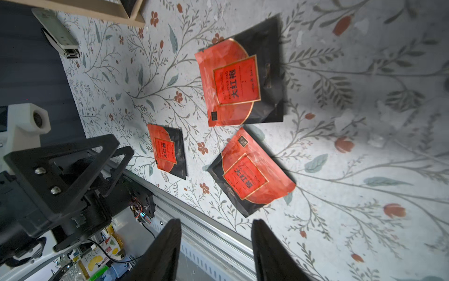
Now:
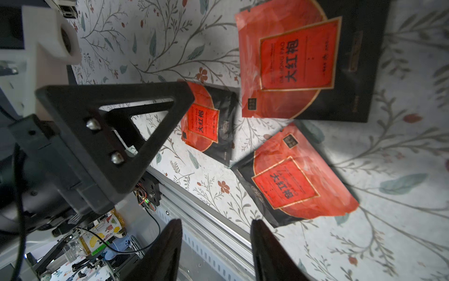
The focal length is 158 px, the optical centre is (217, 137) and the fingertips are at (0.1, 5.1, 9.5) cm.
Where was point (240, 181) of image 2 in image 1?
[215, 181]
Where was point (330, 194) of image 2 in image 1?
[275, 179]
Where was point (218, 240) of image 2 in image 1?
[206, 241]
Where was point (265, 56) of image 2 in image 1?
[217, 81]
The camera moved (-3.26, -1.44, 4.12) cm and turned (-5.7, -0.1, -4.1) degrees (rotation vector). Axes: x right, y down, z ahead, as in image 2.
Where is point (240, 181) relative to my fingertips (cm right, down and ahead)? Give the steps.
Same point in image 1: (215, 181)
Lens distortion: small
Corrected for the turn = (215, 181) rotated by (5.7, 0.1, 4.1) degrees = (213, 164)
Disparity in x = 213 - 240 = -27 px
Pixels from centre = 213 - 217 = -4 px
Depth = (focal length * move right - pixels from centre * move ahead) / disparity = (158 * (-3.26) - (-4) * 4.12) / (-27) = (-515.08 - (-16.48)) / (-27) = -498.6 / (-27) = 18.5 cm
Right of the camera ≈ 2.7 cm
Down from the camera ≈ 4.8 cm
From the fingertips = (right, down, depth) - fingertips = (2.7, 4.8, 18.5) - (0.1, 5.1, 9.5) = (2.6, -0.3, 9.0) cm
Is that point where the fingertips would close? no
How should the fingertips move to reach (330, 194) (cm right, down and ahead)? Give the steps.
Same point in image 1: (275, 179)
Lens distortion: small
Corrected for the turn = (275, 179) rotated by (5.7, 0.1, 4.1) degrees = (271, 167)
Disparity in x = 271 - 330 = -59 px
Pixels from centre = 271 - 217 = 54 px
Depth = (focal length * move right - pixels from centre * move ahead) / disparity = (158 * (-3.26) - 54 * 4.12) / (-59) = (-515.08 - 222.48) / (-59) = -737.56 / (-59) = 12.5 cm
Right of the camera ≈ 9.0 cm
Down from the camera ≈ 4.2 cm
From the fingertips = (right, down, depth) - fingertips = (9.0, 4.2, 12.5) - (0.1, 5.1, 9.5) = (8.9, -0.9, 3.0) cm
Is that point where the fingertips would close? no
